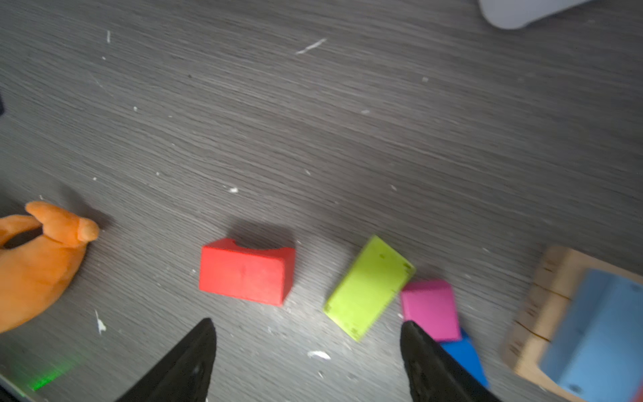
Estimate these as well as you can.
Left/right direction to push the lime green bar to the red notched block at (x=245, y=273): left.
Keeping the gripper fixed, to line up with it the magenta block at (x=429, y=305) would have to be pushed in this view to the left.
